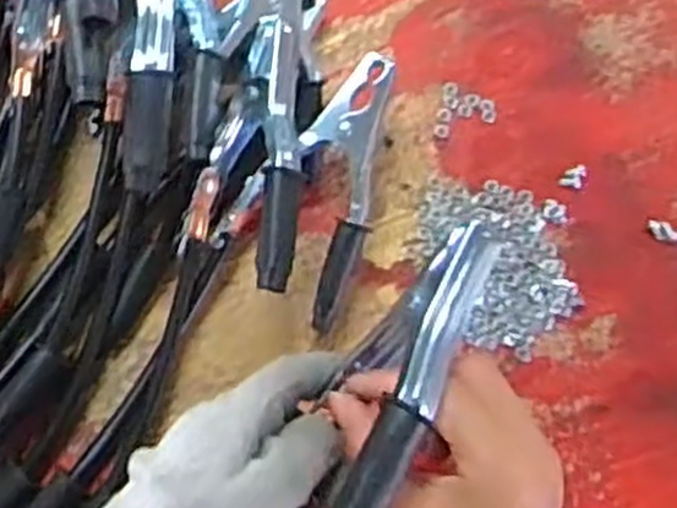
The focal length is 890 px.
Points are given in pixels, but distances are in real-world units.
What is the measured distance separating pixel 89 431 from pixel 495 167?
278mm

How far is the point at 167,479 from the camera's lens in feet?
1.277

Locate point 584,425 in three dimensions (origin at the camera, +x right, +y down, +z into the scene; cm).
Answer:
(12.9, 8.9, 52.7)

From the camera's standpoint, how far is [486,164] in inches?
21.61

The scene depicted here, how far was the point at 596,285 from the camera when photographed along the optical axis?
543mm

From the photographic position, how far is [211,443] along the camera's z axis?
0.400 m

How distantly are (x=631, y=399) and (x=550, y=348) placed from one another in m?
0.052

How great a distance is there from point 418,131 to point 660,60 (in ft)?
0.532

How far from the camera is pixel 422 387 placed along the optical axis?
381mm

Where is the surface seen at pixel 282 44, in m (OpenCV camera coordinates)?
(-0.030, -0.113, 0.471)

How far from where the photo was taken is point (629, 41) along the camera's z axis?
0.586m

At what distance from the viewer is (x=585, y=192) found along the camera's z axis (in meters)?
0.552

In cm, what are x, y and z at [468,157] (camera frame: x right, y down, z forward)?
(7.6, -6.0, 54.9)

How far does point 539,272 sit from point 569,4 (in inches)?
7.01

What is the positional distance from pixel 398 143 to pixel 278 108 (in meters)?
0.109

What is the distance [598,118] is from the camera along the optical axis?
0.569 metres

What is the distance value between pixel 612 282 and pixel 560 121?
99mm

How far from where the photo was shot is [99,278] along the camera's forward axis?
0.476 metres
